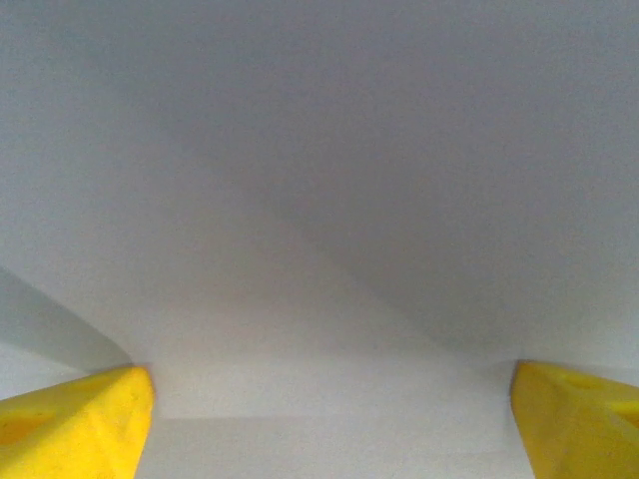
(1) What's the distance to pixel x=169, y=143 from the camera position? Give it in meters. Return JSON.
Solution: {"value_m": 0.071}
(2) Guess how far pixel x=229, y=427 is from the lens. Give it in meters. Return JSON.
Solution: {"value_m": 0.102}
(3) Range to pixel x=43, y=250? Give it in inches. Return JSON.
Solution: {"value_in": 3.2}
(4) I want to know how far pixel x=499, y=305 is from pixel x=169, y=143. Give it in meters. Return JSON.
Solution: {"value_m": 0.075}
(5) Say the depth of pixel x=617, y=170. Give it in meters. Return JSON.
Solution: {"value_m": 0.072}
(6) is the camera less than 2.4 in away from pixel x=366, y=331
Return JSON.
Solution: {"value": false}
